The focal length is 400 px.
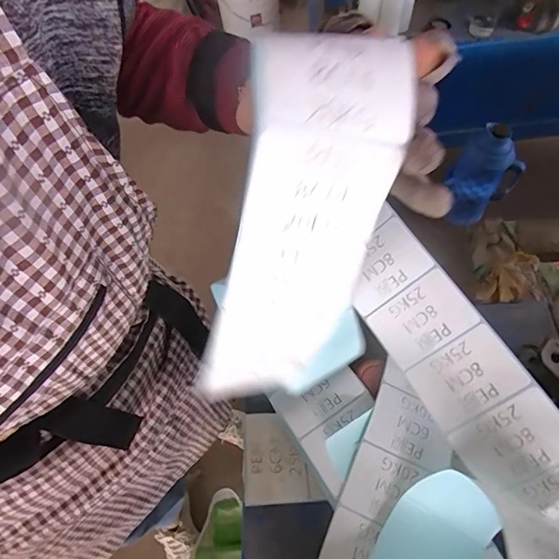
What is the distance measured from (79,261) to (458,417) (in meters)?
0.275

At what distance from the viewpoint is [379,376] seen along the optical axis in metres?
0.352

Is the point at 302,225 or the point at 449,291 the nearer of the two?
the point at 302,225

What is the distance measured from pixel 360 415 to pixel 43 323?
243 millimetres

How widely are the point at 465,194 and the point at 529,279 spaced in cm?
108.8

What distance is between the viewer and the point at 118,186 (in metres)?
0.242

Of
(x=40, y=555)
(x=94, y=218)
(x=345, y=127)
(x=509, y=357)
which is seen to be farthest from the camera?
(x=40, y=555)

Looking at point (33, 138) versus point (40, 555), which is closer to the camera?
point (33, 138)

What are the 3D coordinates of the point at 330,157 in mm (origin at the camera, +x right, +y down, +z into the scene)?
(22, -53, 176)

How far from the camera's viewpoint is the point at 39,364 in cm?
22.6

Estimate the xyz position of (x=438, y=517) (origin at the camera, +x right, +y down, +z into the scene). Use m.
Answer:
(0.119, 0.177, 0.301)

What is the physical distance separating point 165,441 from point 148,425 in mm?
90

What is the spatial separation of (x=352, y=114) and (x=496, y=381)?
0.219 meters

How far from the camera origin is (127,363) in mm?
371

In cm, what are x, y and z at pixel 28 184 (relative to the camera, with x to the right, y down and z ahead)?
(-11.8, -4.4, 19.0)

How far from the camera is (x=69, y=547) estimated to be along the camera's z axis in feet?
1.699

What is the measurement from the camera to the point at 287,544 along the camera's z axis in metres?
0.315

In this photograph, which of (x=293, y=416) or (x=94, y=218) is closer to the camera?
(x=94, y=218)

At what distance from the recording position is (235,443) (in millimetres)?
1192

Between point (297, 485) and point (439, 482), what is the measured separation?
11.1cm

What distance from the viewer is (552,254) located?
58.2cm

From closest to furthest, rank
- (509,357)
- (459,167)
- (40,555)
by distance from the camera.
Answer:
(509,357) < (40,555) < (459,167)

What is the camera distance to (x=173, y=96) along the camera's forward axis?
1.092ft
